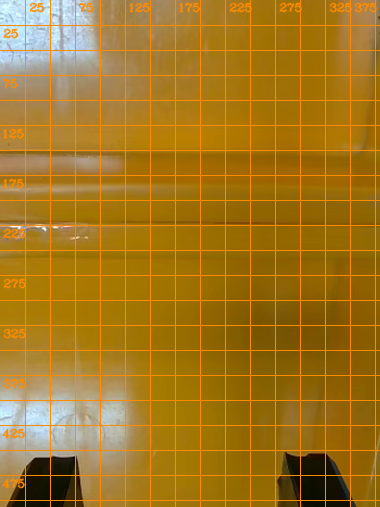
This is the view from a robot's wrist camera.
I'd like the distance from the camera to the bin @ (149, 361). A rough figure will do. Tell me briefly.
About 27 centimeters.
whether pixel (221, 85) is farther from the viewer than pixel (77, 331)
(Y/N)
N.
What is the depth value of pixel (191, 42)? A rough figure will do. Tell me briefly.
21 centimeters.
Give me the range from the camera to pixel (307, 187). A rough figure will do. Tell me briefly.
Looks like 17 centimeters.
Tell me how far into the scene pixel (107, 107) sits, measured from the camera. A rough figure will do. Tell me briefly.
Estimated at 22 centimeters.
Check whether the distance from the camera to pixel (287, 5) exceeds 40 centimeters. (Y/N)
N.
